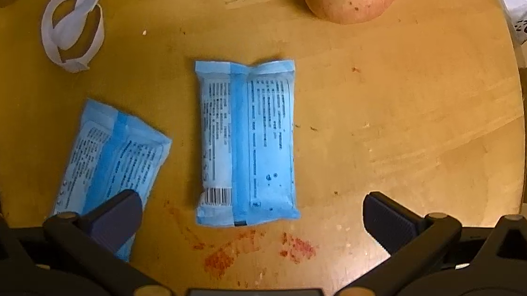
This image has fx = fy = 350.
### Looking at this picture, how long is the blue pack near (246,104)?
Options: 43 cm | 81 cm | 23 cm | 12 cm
12 cm

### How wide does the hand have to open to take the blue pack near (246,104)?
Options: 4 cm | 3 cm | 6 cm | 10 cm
6 cm

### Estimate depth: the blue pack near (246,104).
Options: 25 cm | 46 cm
25 cm

